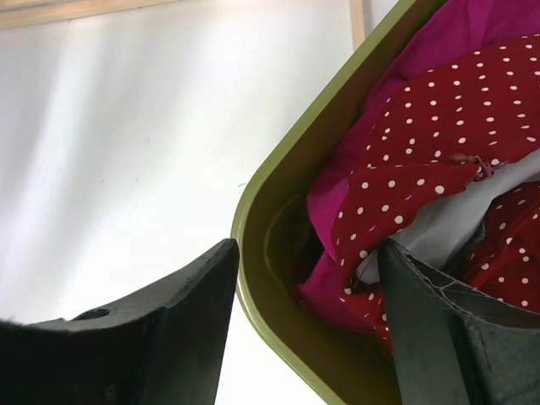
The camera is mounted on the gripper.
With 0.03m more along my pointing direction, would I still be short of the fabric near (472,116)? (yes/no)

Yes

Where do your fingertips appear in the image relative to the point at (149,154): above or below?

Below

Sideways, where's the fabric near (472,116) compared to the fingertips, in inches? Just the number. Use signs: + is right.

3.2

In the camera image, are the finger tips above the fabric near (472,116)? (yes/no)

No

